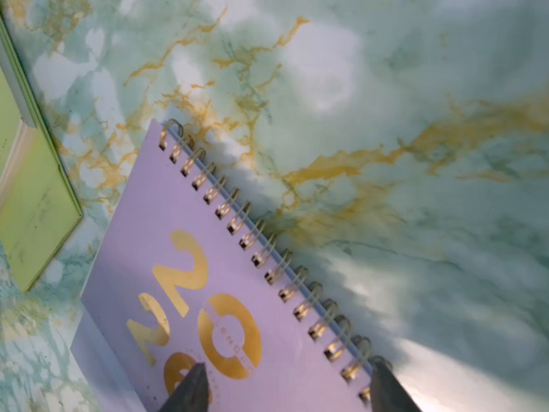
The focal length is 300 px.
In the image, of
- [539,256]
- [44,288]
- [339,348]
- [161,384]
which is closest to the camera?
[539,256]

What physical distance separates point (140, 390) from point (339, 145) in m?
0.177

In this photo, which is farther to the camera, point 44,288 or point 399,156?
point 44,288

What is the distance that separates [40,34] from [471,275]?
28.8 centimetres

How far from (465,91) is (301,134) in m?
0.054

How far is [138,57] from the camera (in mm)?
160

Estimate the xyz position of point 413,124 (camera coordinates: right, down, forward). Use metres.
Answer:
(0.045, -0.024, 0.095)

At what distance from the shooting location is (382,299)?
106 mm

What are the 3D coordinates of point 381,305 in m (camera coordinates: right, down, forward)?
(0.039, 0.034, 0.107)

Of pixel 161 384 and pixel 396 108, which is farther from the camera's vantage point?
pixel 161 384

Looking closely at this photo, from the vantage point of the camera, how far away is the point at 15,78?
22.8cm

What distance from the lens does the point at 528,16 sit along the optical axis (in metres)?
0.078

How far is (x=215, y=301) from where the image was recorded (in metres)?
0.134

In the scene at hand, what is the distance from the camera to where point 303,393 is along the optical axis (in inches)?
4.49

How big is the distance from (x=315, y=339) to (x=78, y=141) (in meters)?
0.194

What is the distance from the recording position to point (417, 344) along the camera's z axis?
0.334ft

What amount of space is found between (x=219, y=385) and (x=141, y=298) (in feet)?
0.204

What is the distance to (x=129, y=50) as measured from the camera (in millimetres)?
164

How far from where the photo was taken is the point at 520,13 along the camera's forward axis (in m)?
0.079

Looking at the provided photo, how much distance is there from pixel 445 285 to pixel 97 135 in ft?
0.661

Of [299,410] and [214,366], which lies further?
[214,366]

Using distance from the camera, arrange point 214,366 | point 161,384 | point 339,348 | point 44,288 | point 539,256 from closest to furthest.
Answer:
point 539,256
point 339,348
point 214,366
point 161,384
point 44,288

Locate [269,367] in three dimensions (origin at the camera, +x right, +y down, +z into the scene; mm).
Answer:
(-2, 62, 122)
